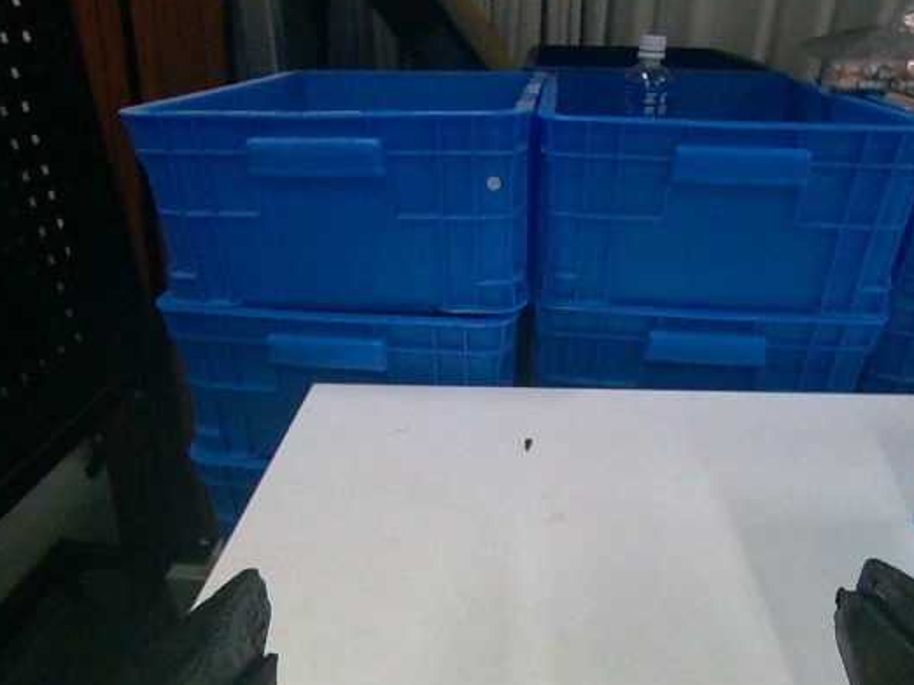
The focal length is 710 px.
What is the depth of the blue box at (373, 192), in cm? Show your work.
True size ≈ 29.9 cm
Edges: (153, 192), (526, 192)
Size in the image = 526 - 153 = 373 px
Distance from the camera = focal length × true size / size in the image = 710 × 29.9 / 373 = 56.9 cm
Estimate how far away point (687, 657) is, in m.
0.359
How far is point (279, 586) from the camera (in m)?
0.402
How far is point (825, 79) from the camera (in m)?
0.783
